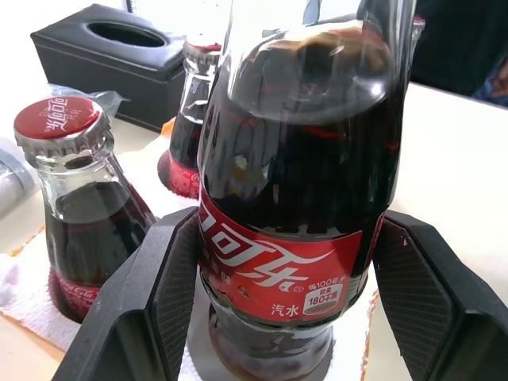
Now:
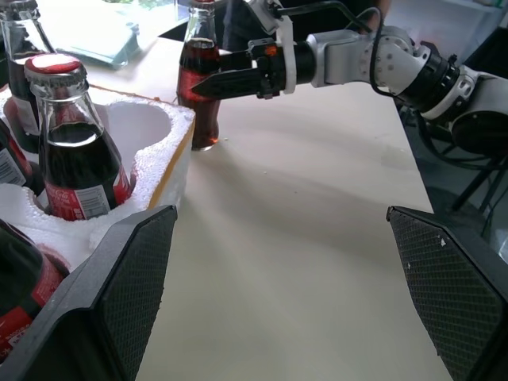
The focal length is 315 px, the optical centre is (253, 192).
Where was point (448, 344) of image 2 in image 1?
on the gripper
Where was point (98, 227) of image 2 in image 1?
hidden
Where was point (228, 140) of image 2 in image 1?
hidden
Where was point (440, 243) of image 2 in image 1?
on the gripper
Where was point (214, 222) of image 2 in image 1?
hidden
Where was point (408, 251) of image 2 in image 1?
on the gripper
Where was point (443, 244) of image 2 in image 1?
on the gripper
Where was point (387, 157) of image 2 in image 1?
out of view
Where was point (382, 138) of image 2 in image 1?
out of view
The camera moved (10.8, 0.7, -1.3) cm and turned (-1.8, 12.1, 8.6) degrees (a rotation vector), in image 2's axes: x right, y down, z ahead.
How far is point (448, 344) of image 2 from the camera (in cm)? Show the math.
Same point in image 1: it moves with the camera, so can't triangulate
Estimated depth ~ 7.1 cm
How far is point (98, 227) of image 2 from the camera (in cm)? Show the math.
Same point in image 1: hidden, so can't triangulate
Estimated depth ~ 18.4 cm
